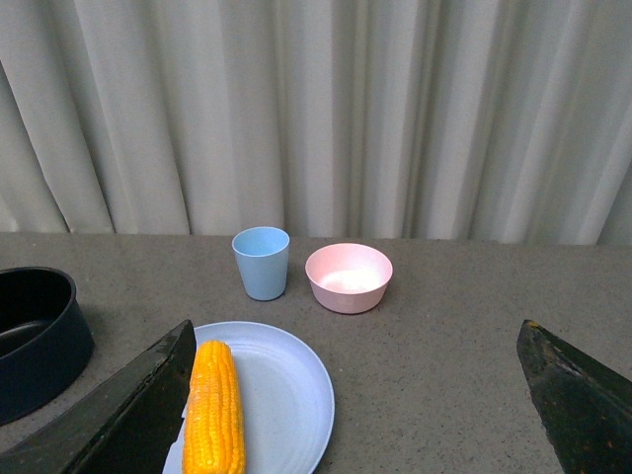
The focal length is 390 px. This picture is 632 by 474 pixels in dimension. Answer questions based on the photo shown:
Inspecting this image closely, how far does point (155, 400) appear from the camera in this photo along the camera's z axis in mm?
79

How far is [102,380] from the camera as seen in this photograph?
43.7 centimetres

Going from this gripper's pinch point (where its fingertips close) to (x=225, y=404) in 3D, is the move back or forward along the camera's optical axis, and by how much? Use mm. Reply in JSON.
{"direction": "forward", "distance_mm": 250}

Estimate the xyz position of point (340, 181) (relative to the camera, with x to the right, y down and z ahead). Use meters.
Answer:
(0.040, -0.102, 0.663)

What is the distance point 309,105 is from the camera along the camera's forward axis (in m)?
0.603

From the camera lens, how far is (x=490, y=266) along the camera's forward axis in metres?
0.626

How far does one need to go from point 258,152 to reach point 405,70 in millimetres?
254

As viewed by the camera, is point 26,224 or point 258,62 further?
point 26,224

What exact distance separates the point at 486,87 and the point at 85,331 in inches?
25.01

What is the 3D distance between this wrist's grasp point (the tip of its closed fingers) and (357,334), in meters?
0.405

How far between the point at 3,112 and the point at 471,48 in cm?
71.0

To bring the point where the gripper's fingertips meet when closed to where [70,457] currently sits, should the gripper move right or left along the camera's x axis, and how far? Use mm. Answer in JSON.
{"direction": "left", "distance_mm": 45}

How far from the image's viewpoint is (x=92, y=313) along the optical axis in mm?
534

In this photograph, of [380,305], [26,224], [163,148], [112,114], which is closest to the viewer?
[380,305]

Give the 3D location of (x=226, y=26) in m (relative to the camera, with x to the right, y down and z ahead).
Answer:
(-0.122, -0.294, 0.531)

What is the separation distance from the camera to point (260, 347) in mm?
461

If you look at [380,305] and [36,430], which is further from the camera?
[380,305]

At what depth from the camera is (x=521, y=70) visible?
0.589 metres

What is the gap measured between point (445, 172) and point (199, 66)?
417mm

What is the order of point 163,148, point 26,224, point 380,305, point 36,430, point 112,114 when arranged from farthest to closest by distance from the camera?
point 26,224 → point 163,148 → point 112,114 → point 380,305 → point 36,430

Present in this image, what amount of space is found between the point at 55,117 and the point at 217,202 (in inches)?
10.77

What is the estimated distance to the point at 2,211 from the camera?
0.707 m

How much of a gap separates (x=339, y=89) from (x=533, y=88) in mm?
293

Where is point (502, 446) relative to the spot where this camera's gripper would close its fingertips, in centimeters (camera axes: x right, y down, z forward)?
(16.5, 16.8, 26.2)

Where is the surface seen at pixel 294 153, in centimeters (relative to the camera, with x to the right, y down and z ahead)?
(-3.6, -14.7, 65.6)

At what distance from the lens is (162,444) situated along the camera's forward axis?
0.083 meters
